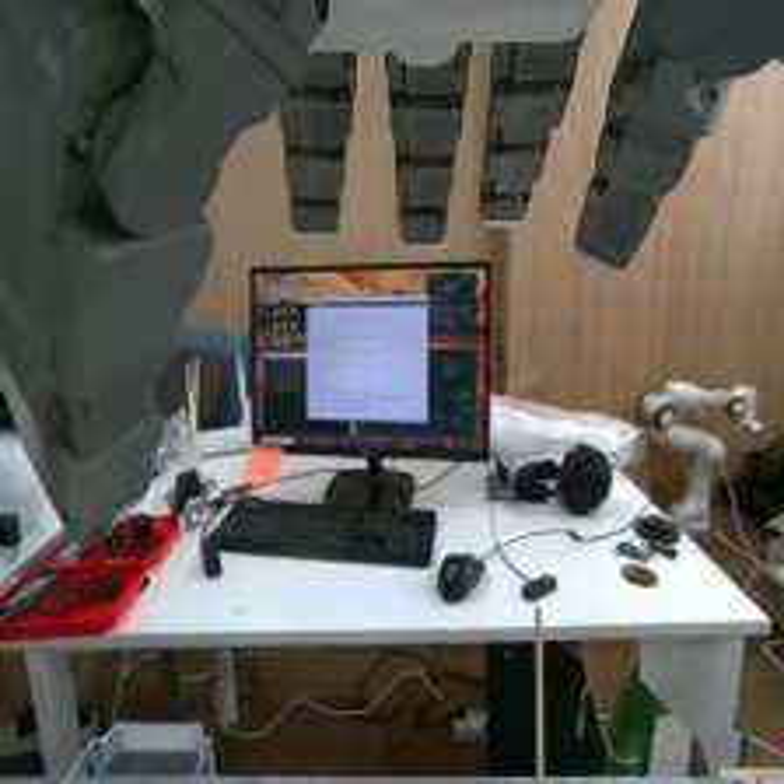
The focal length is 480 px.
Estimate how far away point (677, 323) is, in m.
2.518
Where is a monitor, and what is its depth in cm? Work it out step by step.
Position in the image: (372, 358)
Opposite edges: (253, 385), (488, 385)
Span in the image = 488 - 253 = 235 px
True span ≈ 52.4 cm
Distance from the camera = focal length × true span / span in the image = 480 × 52.4 / 235 = 107.0 cm
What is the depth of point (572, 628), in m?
0.723
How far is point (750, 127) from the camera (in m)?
2.428
